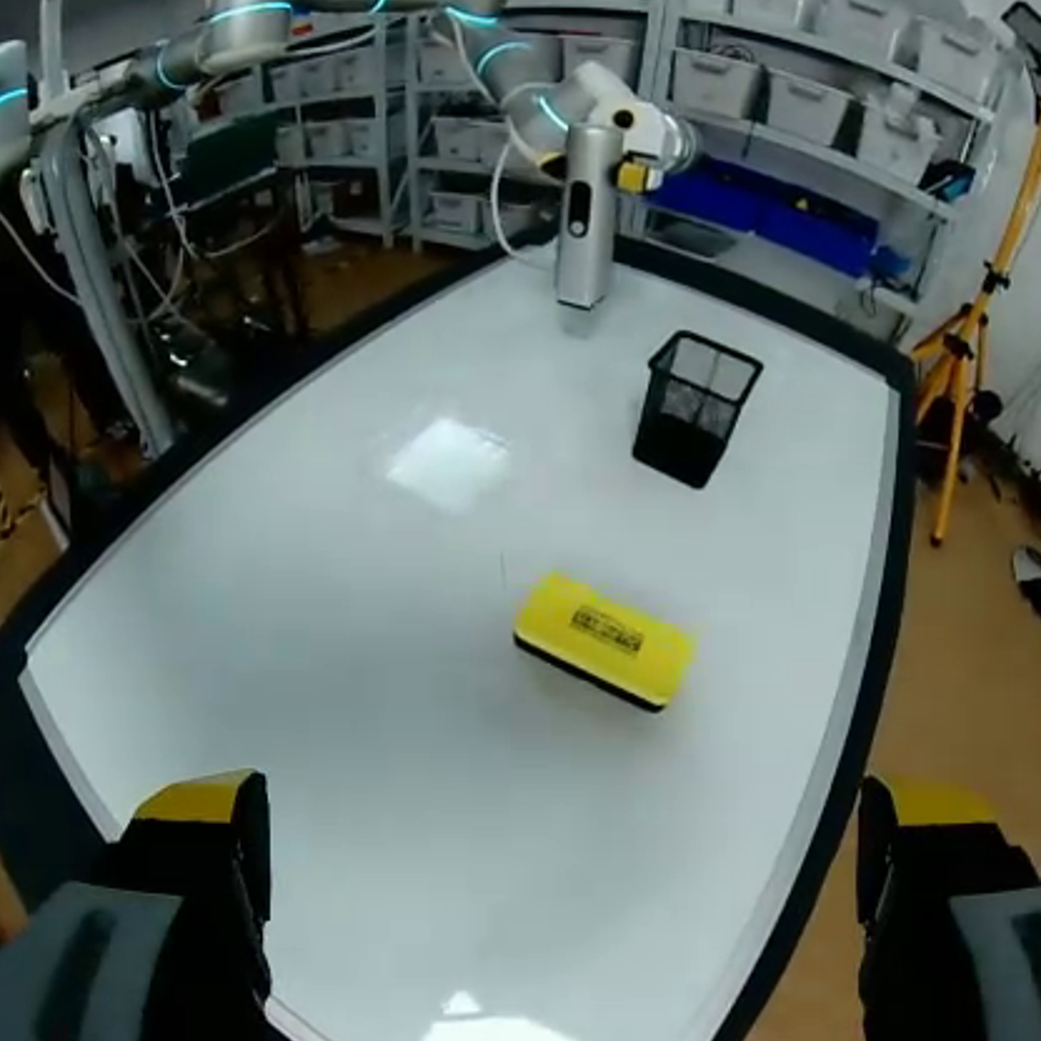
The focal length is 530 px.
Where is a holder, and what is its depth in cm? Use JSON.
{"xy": [696, 406], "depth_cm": 37.9}
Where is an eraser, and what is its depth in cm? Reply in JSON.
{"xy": [601, 636], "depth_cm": 32.1}
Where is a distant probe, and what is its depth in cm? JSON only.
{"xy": [581, 238], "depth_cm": 42.1}
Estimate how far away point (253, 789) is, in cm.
8.2
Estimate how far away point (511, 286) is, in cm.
63.1
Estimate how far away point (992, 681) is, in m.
1.209
